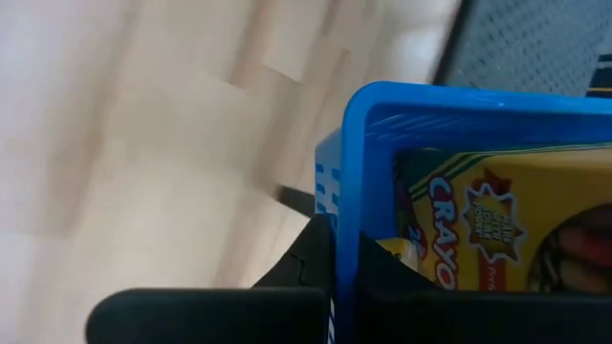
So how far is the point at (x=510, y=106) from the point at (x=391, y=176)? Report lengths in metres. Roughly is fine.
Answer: approximately 0.10 metres
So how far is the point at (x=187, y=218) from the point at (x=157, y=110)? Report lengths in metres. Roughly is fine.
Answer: approximately 0.09 metres
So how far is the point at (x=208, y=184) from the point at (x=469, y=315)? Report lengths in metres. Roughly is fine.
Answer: approximately 0.24 metres
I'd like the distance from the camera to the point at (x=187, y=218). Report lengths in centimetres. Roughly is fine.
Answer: approximately 25 centimetres
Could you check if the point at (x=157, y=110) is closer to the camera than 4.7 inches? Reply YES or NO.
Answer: NO
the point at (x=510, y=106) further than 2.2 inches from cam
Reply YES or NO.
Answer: YES
